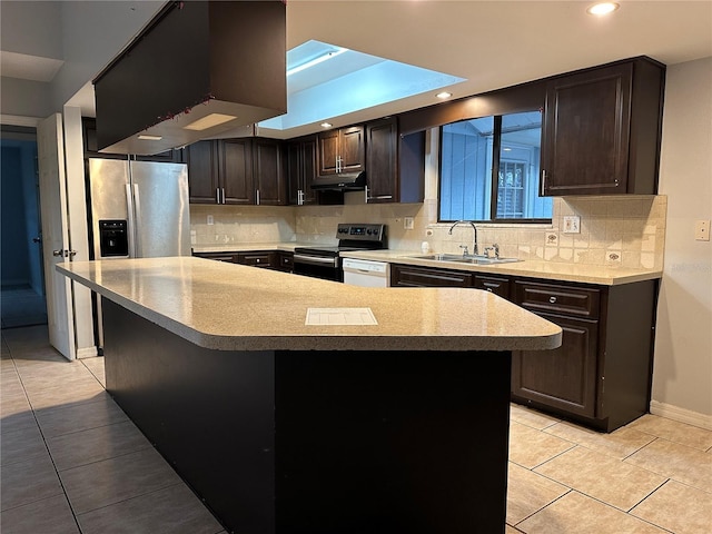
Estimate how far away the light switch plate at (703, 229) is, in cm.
283.8
